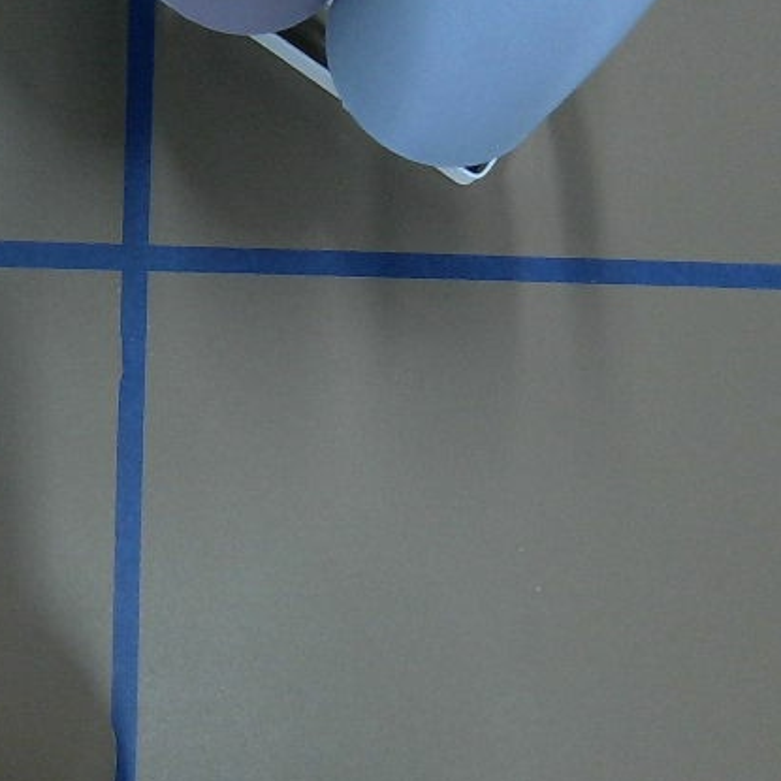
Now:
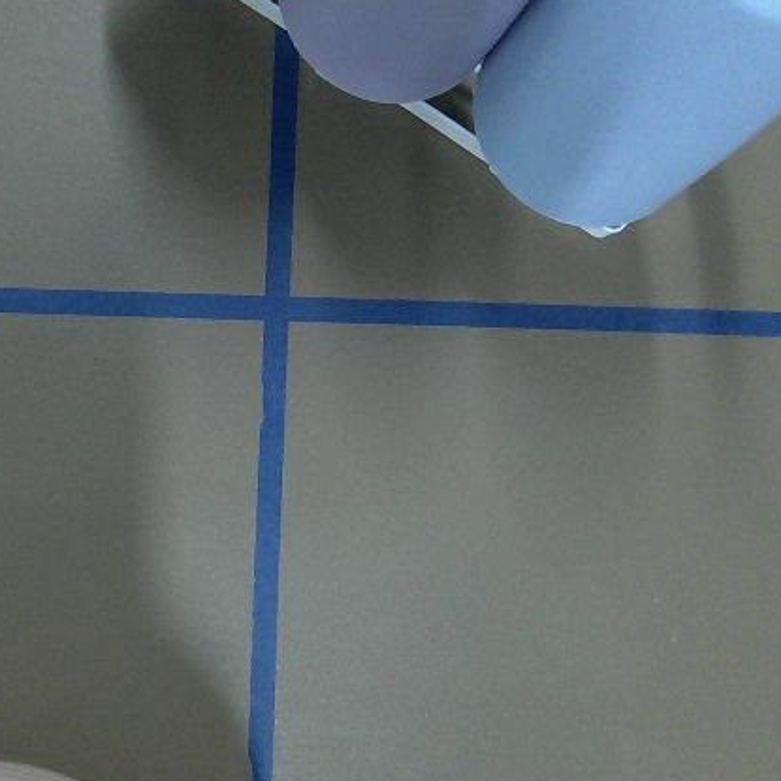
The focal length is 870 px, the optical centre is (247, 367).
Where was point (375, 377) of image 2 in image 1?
[238, 329]
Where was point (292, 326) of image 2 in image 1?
[151, 276]
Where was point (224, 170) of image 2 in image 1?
[77, 110]
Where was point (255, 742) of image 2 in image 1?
[118, 709]
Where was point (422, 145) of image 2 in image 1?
[284, 87]
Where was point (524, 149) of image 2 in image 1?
[372, 81]
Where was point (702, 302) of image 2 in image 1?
[564, 249]
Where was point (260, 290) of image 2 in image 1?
[117, 238]
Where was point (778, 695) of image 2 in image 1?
[638, 640]
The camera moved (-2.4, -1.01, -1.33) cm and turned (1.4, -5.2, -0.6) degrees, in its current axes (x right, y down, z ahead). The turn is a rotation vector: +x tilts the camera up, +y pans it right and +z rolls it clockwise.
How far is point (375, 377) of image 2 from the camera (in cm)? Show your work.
In image 1: (238, 329)
Lens distortion: small
With the camera's turn undone = (238, 329) rotated by (-1.4, 5.2, 0.6) degrees = (317, 351)
Parallax in x = 317 − 375 = -58 px
Pixels from centre = 317 − 247 = 70 px
Depth = (focal length × move right − pixels from centre × move ahead) ÷ parallax = (870 × (-2.4) − 70 × (-1.33)) ÷ (-58) = (-2088 − (-93.1)) ÷ (-58) = -1994.9 ÷ (-58) = 34.4 cm
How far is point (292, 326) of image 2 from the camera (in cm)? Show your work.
In image 1: (151, 276)
Lens distortion: small
With the camera's turn undone = (151, 276) rotated by (-1.4, 5.2, 0.6) degrees = (231, 297)
Parallax in x = 231 − 292 = -61 px
Pixels from centre = 231 − 247 = -16 px
Depth = (focal length × move right − pixels from centre × move ahead) ÷ parallax = (870 × (-2.4) − (-16) × (-1.33)) ÷ (-61) = (-2088 − 21.28) ÷ (-61) = -2109.28 ÷ (-61) = 34.6 cm
